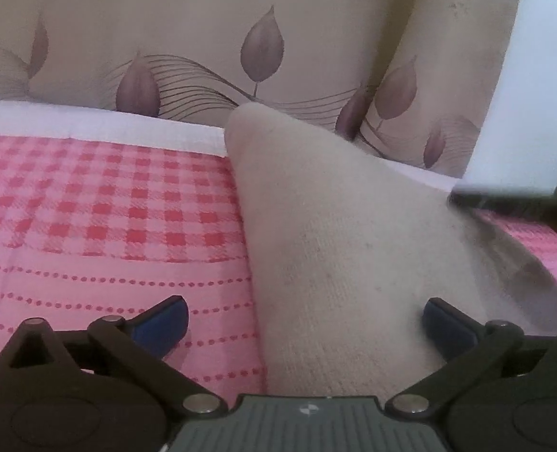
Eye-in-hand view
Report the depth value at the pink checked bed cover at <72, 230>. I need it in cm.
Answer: It's about 19.2 centimeters away.
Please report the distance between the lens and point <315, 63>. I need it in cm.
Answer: Maybe 41.0 centimeters.
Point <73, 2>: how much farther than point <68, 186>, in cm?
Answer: 4.7 centimeters.
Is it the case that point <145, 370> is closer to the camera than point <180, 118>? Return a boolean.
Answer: True
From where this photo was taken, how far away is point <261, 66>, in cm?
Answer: About 39.7 centimeters.
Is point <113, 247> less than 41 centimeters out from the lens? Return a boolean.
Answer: True
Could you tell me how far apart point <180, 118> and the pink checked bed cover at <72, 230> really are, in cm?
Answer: About 25.3 centimeters.
